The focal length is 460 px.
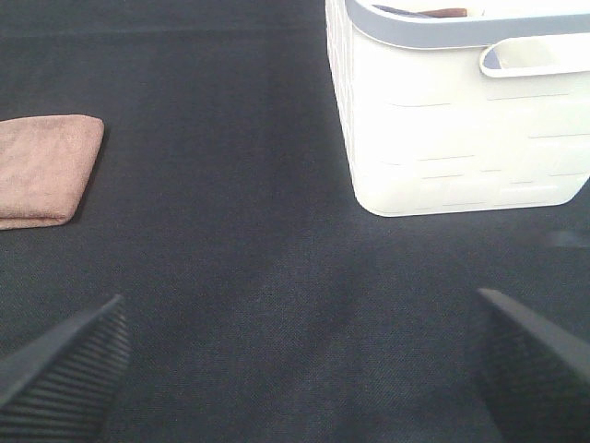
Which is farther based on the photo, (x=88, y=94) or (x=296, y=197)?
(x=88, y=94)

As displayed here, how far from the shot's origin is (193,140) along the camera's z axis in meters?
0.496

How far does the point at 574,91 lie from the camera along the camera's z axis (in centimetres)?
32.5

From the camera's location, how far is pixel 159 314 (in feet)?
1.226

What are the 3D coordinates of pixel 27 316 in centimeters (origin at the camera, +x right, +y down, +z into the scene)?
(-21.6, 8.9, 37.5)

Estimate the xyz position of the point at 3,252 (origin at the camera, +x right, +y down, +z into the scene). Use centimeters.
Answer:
(-25.8, 4.1, 41.3)

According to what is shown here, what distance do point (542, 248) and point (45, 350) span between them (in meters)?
0.419

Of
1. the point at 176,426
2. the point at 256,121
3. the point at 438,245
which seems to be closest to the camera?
the point at 176,426

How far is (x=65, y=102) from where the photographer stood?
534 mm

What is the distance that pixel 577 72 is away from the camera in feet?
1.024

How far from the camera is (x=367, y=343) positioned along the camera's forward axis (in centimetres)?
35.6

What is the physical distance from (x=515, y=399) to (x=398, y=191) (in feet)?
1.052

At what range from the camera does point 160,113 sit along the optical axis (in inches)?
20.56

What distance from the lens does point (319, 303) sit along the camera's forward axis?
14.84 inches

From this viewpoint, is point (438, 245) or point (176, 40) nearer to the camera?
point (438, 245)

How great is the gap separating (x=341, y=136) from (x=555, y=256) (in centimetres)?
23.1

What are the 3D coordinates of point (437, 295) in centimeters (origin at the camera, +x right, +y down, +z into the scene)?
(11.7, 7.4, 38.0)

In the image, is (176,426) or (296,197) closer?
(176,426)

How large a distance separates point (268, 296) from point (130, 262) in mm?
126

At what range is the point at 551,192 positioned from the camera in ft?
1.370

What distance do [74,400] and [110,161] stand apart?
0.431 meters

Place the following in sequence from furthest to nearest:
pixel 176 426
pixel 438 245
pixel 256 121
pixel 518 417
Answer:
pixel 256 121, pixel 438 245, pixel 176 426, pixel 518 417

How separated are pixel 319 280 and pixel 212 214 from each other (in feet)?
0.397
